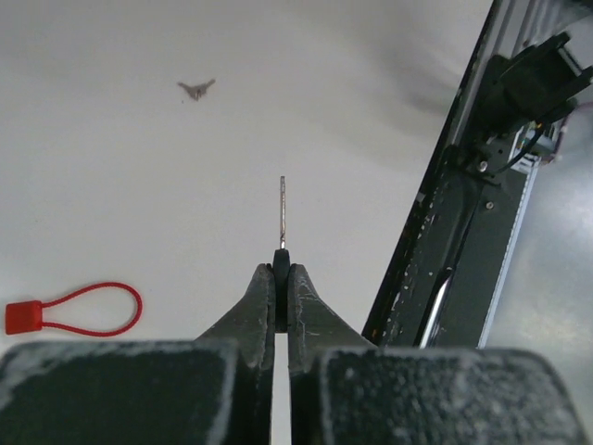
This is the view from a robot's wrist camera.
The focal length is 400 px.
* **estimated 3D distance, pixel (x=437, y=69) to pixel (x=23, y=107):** 567 millimetres
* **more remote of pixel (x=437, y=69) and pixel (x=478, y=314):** pixel (x=437, y=69)
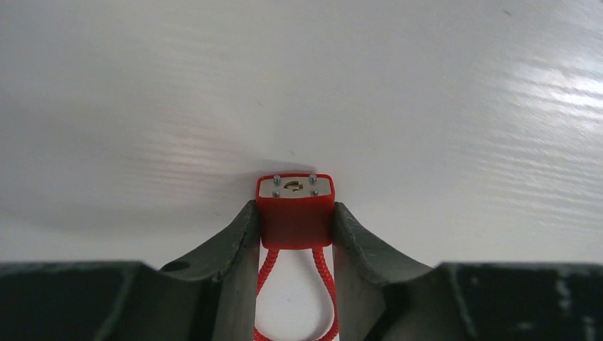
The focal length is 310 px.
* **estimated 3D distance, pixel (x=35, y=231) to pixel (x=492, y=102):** 227 millimetres
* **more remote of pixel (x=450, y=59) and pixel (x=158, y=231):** pixel (x=158, y=231)
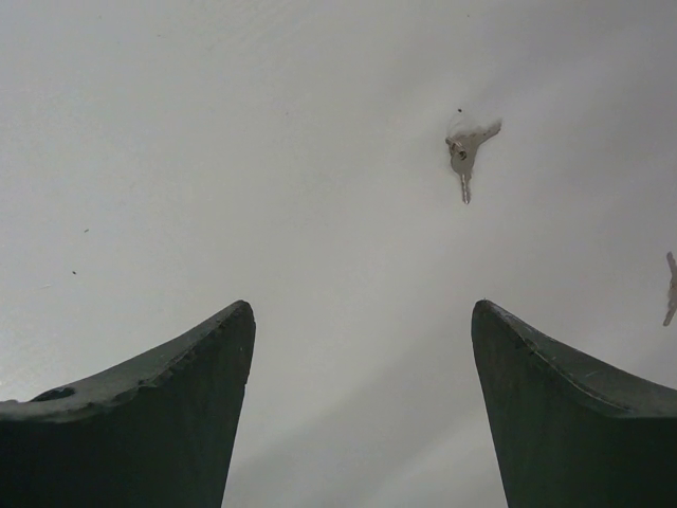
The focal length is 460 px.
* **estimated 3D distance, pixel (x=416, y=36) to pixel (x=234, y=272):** 160 millimetres
